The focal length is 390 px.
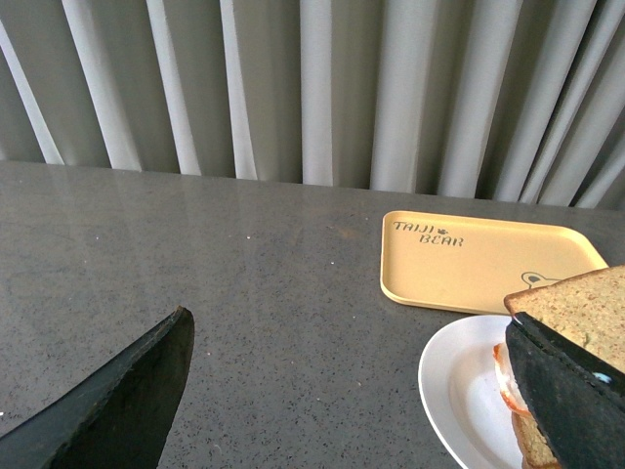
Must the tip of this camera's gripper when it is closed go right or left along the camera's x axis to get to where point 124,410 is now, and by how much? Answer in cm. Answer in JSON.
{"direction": "left", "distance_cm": 4.3}

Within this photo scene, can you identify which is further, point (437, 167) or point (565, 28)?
point (437, 167)

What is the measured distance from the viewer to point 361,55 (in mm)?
636

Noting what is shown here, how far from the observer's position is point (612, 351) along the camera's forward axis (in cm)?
25.6

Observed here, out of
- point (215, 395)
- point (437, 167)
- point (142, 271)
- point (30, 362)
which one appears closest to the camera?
point (215, 395)

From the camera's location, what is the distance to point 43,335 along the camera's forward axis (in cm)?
41.5

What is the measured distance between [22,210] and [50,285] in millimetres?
255

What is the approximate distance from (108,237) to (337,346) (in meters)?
0.39

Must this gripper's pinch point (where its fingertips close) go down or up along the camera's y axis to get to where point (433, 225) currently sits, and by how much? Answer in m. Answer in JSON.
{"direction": "up", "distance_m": 0.044}

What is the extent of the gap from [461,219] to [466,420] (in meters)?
0.37

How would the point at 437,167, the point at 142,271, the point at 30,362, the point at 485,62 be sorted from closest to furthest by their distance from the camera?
1. the point at 30,362
2. the point at 142,271
3. the point at 485,62
4. the point at 437,167

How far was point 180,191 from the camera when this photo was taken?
2.374ft

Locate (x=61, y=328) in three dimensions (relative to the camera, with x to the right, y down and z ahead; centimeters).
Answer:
(-27.7, 9.8, 42.5)

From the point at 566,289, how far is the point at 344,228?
35.7cm

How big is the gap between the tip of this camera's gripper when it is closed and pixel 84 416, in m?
0.06

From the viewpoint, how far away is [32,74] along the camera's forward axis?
0.69 metres

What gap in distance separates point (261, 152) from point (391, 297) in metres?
0.39

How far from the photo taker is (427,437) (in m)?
0.33

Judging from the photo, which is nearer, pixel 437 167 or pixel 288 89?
pixel 288 89

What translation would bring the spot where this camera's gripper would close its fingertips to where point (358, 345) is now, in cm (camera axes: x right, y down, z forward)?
(4.0, 9.1, 31.1)

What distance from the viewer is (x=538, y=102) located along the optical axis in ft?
1.96

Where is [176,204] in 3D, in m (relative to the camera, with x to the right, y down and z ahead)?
(-0.237, -0.061, 0.678)

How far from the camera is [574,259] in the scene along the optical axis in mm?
550

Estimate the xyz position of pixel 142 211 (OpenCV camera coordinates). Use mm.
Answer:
(-287, -47, 655)

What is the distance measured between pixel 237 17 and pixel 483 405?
0.58 meters

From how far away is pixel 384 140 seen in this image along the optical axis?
0.68 meters

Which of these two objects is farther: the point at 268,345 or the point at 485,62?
the point at 485,62
